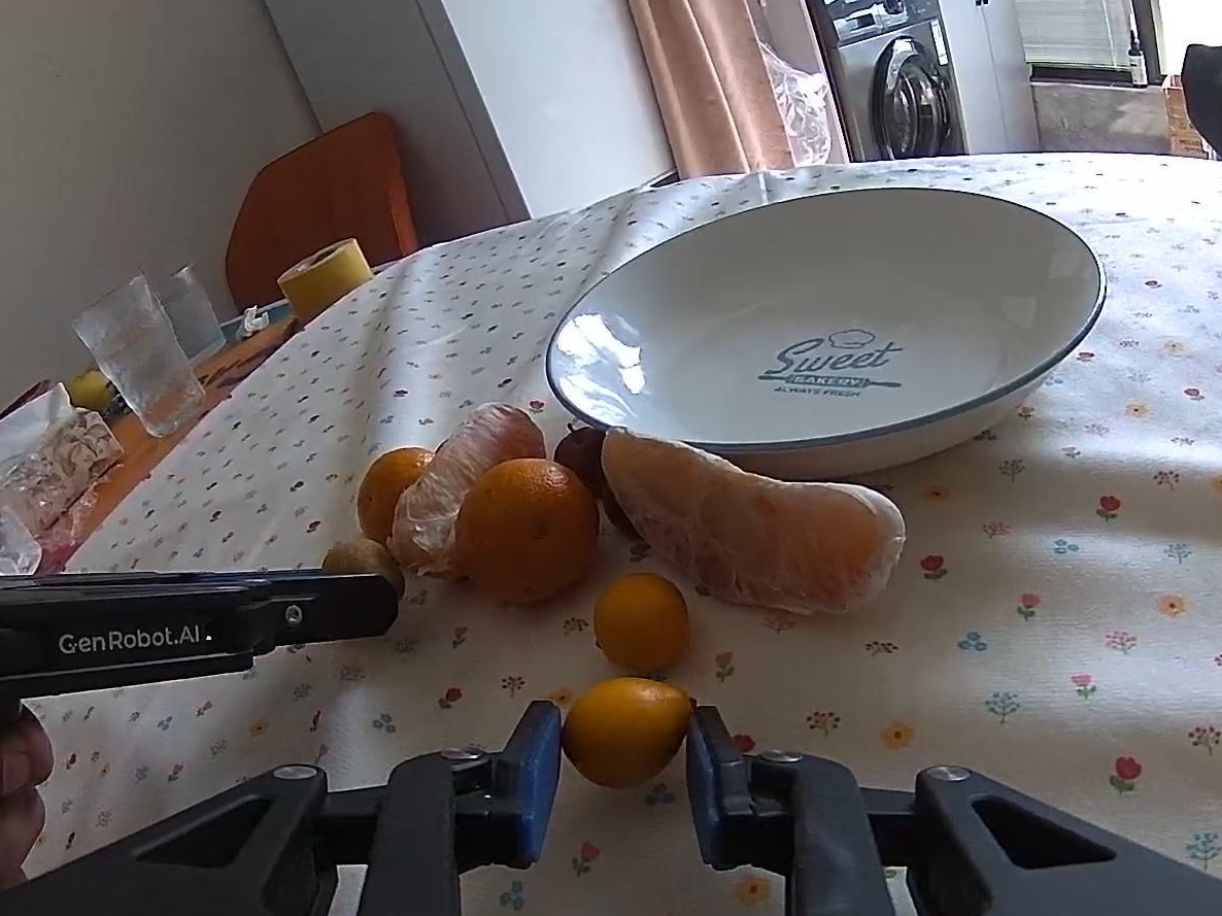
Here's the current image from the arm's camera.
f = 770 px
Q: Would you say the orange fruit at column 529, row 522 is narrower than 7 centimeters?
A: Yep.
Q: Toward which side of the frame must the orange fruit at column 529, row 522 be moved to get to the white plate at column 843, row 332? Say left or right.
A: Right.
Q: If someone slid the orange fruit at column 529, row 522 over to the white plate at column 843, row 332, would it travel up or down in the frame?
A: Up.
